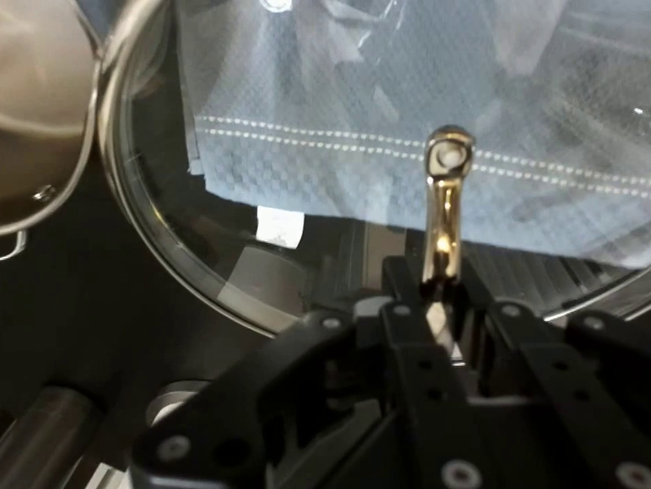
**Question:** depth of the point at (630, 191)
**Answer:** Looks like 30.1 centimetres.

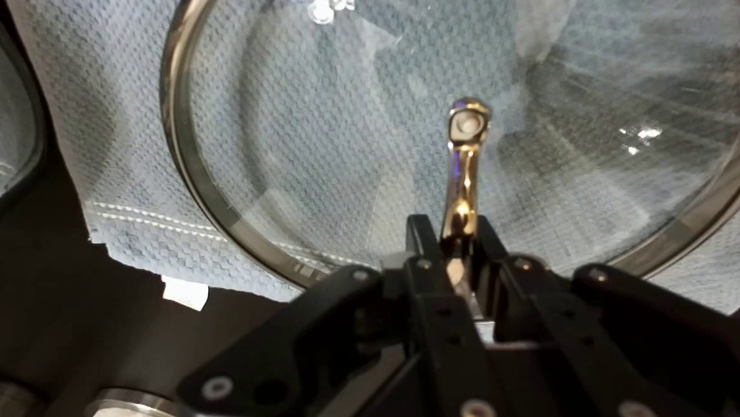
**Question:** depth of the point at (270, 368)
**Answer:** Looks like 8.8 centimetres.

